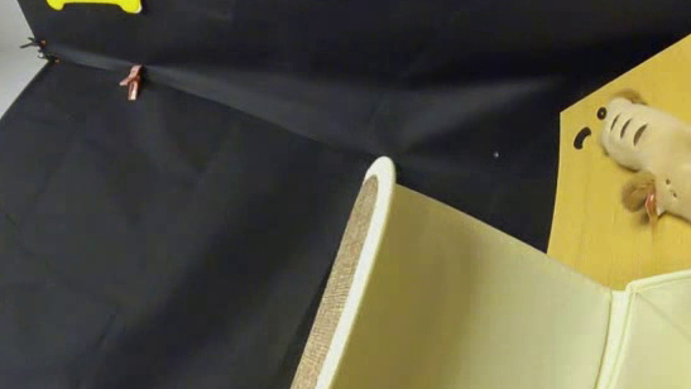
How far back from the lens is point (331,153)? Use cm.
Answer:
106.9 centimeters.
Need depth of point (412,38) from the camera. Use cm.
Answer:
76.9 centimeters.
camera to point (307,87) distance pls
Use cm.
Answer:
100.3 centimeters.
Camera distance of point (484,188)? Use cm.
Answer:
97.7 centimeters.
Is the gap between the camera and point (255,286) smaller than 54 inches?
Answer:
Yes.
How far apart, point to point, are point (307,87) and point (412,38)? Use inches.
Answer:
12.9 inches.
